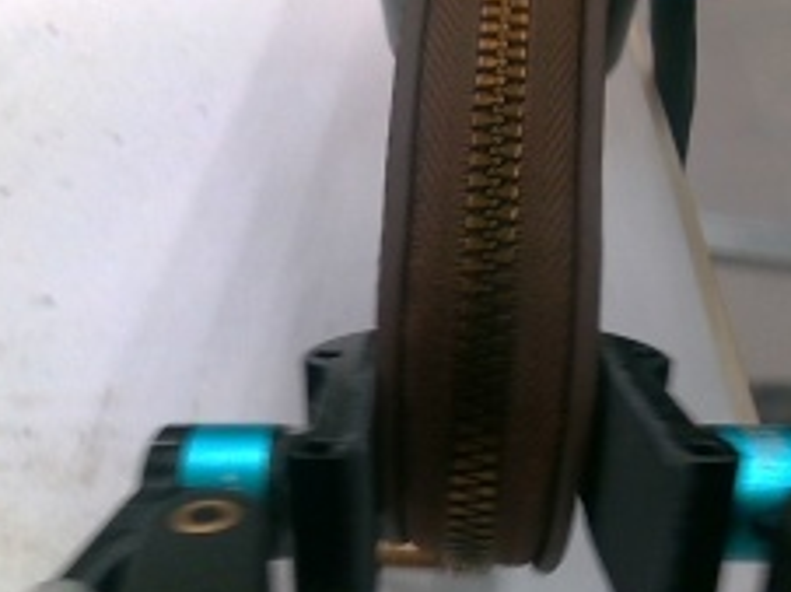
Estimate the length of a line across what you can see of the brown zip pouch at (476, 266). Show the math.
True size ~ 2.4 cm
Edges: (383, 263), (597, 270)
Size in pixels = sqrt((597 - 383)**2 + (270 - 263)**2) = 214 px
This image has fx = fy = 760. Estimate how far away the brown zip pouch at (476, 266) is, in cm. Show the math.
Depth = focal length * true size / size in pixels = 760 * 2.4 / 214 = 8.5 cm
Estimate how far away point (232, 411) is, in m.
0.195
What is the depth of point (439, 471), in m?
0.091
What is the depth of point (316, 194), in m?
0.251
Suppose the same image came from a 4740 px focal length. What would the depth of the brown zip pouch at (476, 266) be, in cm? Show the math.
Depth = focal length * true size / size in pixels = 4740 * 2.4 / 214 = 53.2 cm
